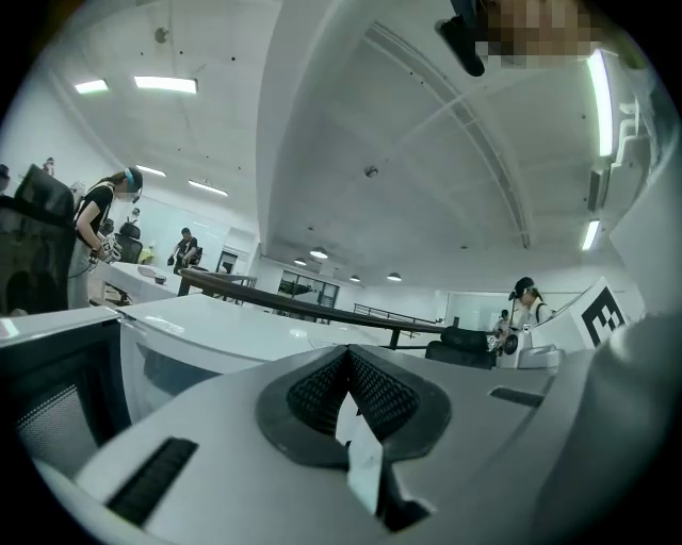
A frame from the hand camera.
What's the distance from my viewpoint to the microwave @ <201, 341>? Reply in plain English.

Relative to the camera, the microwave @ <201, 341> sits at a depth of 0.13 m.

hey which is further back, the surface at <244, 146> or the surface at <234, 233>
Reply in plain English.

Comparing the surface at <244, 146> with the surface at <234, 233>, the object at greater depth is the surface at <234, 233>.

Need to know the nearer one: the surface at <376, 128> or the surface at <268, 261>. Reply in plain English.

Looking at the surface at <376, 128> and the surface at <268, 261>, the camera sits closer to the surface at <376, 128>.

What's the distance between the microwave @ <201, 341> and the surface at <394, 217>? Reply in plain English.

The 3D distance between the microwave @ <201, 341> and the surface at <394, 217> comes to 3.99 m.

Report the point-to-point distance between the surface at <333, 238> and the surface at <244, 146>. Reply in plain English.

The distance separating the surface at <333, 238> and the surface at <244, 146> is roughly 3.34 m.

